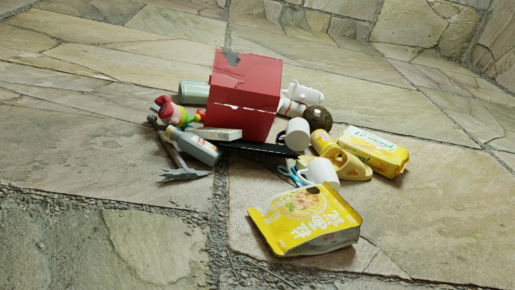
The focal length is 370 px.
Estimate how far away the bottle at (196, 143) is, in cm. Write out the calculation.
Edges: (165, 129), (218, 159)
Actual span: about 16.8 cm
Span in pixels = sqrt((218 - 165)^2 + (159 - 129)^2) = 61 px
Distance = focal length * actual span / span in pixels = 370 * 16.8 / 61 = 101.9 cm
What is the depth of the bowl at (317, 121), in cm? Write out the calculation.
Edges: (301, 117), (332, 117)
Actual span: about 11.0 cm
Span in pixels = 332 - 301 = 31 px
Distance = focal length * actual span / span in pixels = 370 * 11.0 / 31 = 131.3 cm
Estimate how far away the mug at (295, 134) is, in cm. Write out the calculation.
Edges: (296, 117), (296, 152)
Actual span: about 11.5 cm
Span in pixels = 152 - 117 = 35 px
Distance = focal length * actual span / span in pixels = 370 * 11.5 / 35 = 121.6 cm
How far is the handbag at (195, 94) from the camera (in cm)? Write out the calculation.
Edges: (178, 92), (209, 92)
Actual span: about 11.2 cm
Span in pixels = 209 - 178 = 31 px
Distance = focal length * actual span / span in pixels = 370 * 11.2 / 31 = 133.7 cm
